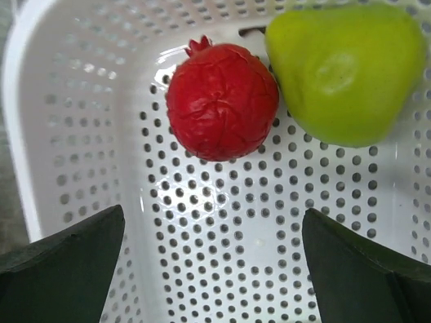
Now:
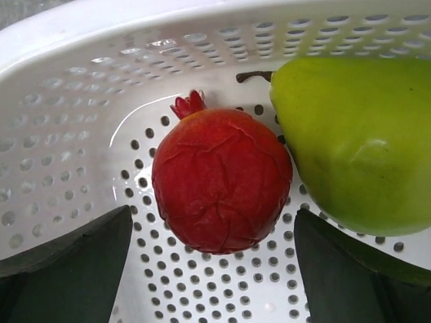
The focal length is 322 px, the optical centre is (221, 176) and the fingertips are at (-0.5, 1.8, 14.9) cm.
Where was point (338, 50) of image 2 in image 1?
[316, 6]
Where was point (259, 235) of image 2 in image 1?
[250, 137]
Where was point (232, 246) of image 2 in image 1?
[228, 141]
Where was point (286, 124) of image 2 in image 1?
[274, 57]
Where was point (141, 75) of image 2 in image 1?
[164, 21]
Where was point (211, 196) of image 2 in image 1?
[211, 96]
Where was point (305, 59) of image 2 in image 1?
[291, 12]
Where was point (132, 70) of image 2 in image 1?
[158, 12]
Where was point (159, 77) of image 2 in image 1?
[178, 29]
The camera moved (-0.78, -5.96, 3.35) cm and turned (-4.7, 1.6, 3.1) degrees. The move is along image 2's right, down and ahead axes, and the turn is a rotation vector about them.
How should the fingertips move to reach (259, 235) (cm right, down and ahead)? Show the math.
In image 1: (250, 137)
Lens distortion: small
Without the rotation = (250, 137) rotated by (4.7, -1.6, -3.1) degrees = (238, 109)
Parallax in y = 109 - 235 = -126 px
Pixels from centre = 109 - 176 = -67 px
Depth = (focal length × move down - pixels from centre × move ahead) / parallax = (322 × (-5.96) - (-67) × 3.35) / (-126) = (-1919.12 - (-224.45)) / (-126) = -1694.67 / (-126) = 13.4 cm
Right of the camera = (x - centre x) × depth / focal length = (259 - 221) × 13.4 / 322 = 1.6 cm
Down from the camera = (y - centre y) × depth / focal length = (235 - 176) × 13.4 / 322 = 2.5 cm
Offset = (right, down, depth) - fingertips = (1.6, 2.5, 13.4) - (-0.5, 1.8, 14.9) = (2.1, 0.7, -1.5) cm
Between the fingers? maybe
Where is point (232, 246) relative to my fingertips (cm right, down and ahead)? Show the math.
In image 1: (228, 141)
Lens distortion: small
Without the rotation = (228, 141) rotated by (4.7, -1.6, -3.1) degrees = (216, 114)
Parallax in y = 114 - 246 = -132 px
Pixels from centre = 114 - 176 = -62 px
Depth = (focal length × move down - pixels from centre × move ahead) / parallax = (322 × (-5.96) - (-62) × 3.35) / (-132) = (-1919.12 - (-207.7)) / (-132) = -1711.42 / (-132) = 13.0 cm
Right of the camera = (x - centre x) × depth / focal length = (232 - 221) × 13.0 / 322 = 0.4 cm
Down from the camera = (y - centre y) × depth / focal length = (246 - 176) × 13.0 / 322 = 2.8 cm
Offset = (right, down, depth) - fingertips = (0.4, 2.8, 13.0) - (-0.5, 1.8, 14.9) = (0.9, 1.0, -1.9) cm
Between the fingers? yes
